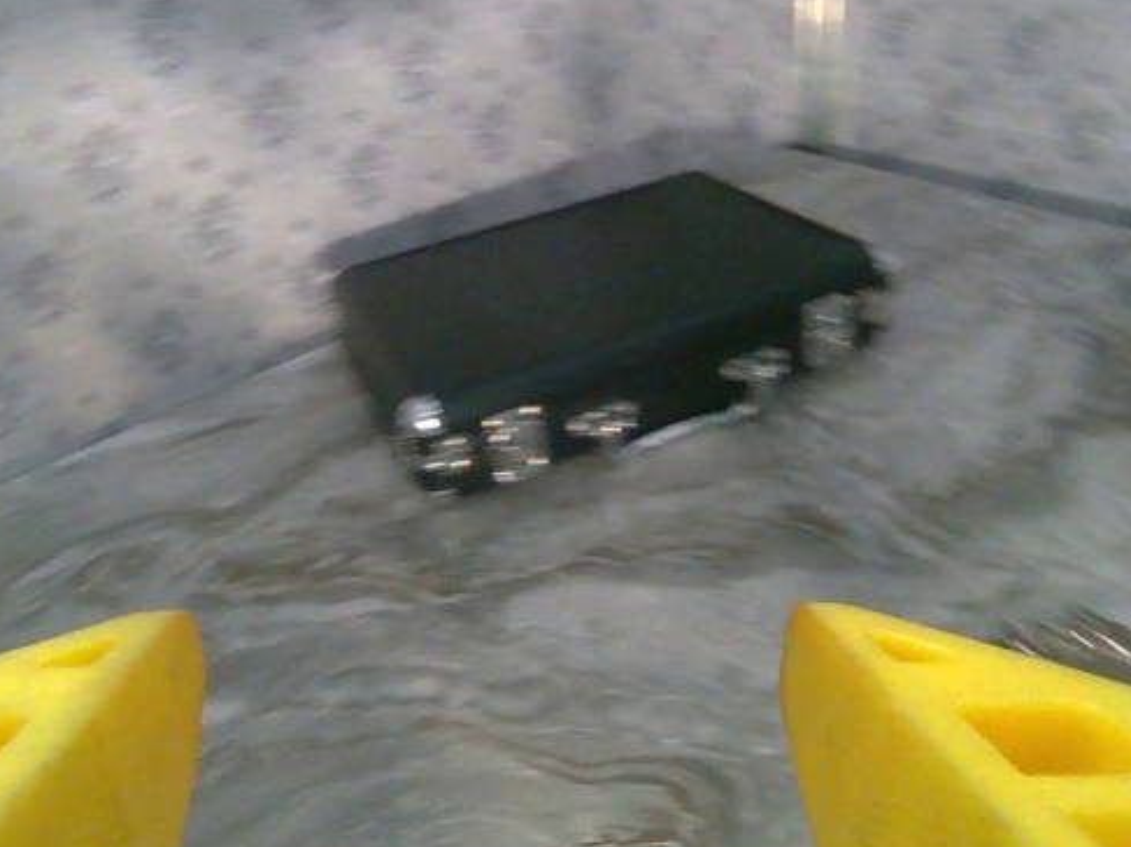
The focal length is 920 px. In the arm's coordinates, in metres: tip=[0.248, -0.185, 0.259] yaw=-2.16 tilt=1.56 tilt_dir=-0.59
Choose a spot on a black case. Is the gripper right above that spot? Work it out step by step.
Black case: pixel (517, 347)
Spot straight below the gripper: below the image
Offset right in the image ~ -0.001 m
Offset up in the image ~ 0.363 m
Image right, in the arm's axes = (cos(yaw), sin(yaw)) = (cos(-2.16), sin(-2.16)) = (-0.556, -0.831)
Image up, in the arm's axes = (-sin(yaw), cos(yaw)) = (0.831, -0.556)
Move = offset right * image right + offset up * image up = -0.001 * (-0.556, -0.831) + 0.363 * (0.831, -0.556) = (0.302, -0.201) m
Target = tip + move = (0.248, -0.185) + (0.302, -0.201) = (0.550, -0.386) m
Distance to move = sqrt(0.302**2 + (-0.201)**2) = 0.363 m
Lined up (within 0.02 m)? 0.363 >= 0.02, so no
